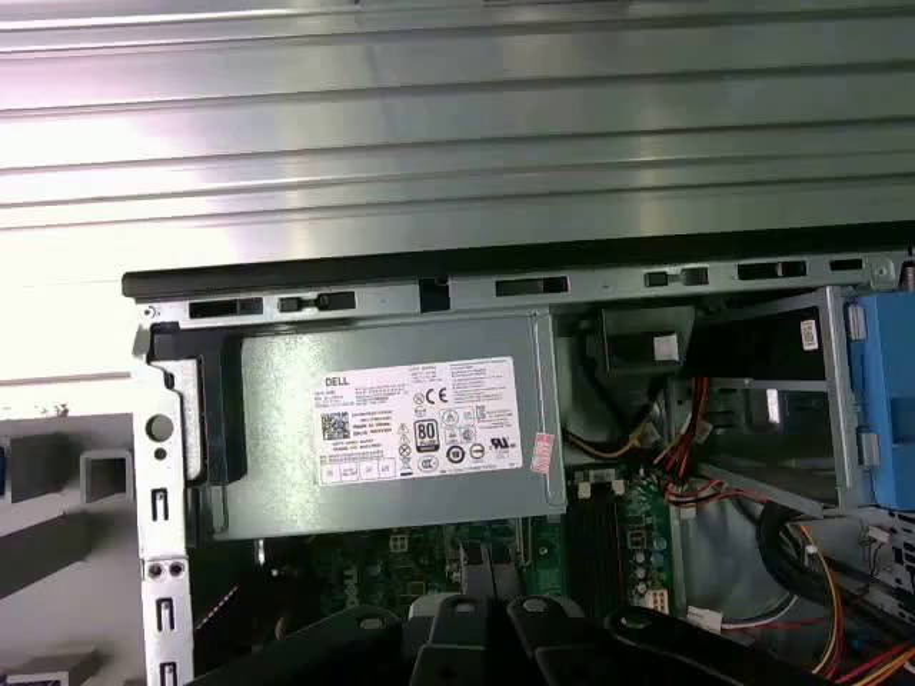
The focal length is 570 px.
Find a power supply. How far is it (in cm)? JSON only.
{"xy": [386, 430], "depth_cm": 21.4}
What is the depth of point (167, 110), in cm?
37.7
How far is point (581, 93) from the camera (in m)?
0.386
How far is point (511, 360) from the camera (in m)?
0.217
